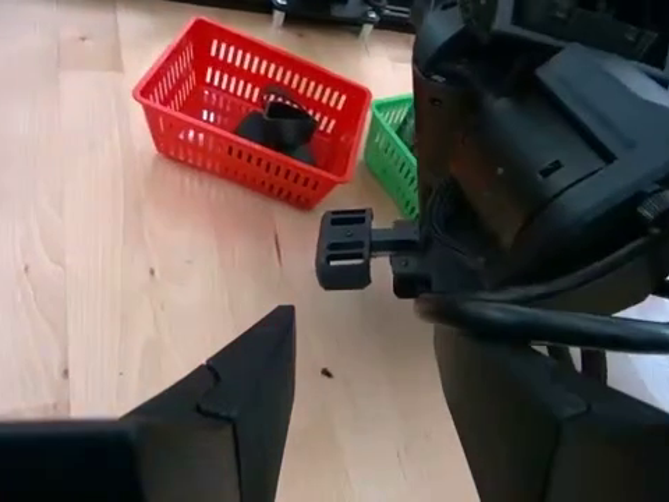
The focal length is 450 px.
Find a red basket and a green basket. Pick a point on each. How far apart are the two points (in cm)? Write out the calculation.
Red basket: pixel (201, 85), depth ~ 38.7 cm
Green basket: pixel (390, 161), depth ~ 38.0 cm
Gap across the image ~ 17.4 cm
Depth gap = 38.7 - 38.0 = 0.7 cm
Total distance = sqrt(gap across the image**2 + depth gap**2) = sqrt(17.4**2 + 0.7**2) = 17.4 cm
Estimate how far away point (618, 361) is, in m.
0.39
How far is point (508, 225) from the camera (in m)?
0.15
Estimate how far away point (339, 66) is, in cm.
46.8
